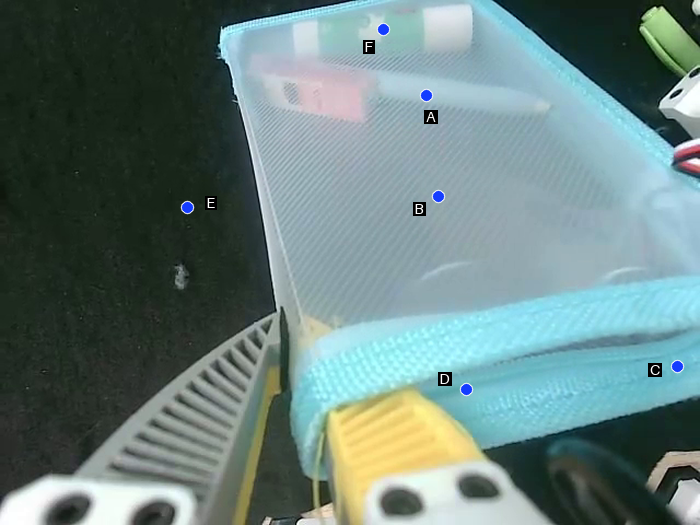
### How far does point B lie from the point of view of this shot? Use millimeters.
The depth is 194mm.

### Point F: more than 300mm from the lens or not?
no

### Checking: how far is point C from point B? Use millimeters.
It comes to 97mm.

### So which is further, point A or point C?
It would be point A.

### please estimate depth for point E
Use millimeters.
About 269mm from the camera.

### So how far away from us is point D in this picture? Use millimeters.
Its depth is about 116mm.

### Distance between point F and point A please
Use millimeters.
~46mm

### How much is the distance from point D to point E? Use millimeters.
That's roughly 197mm.

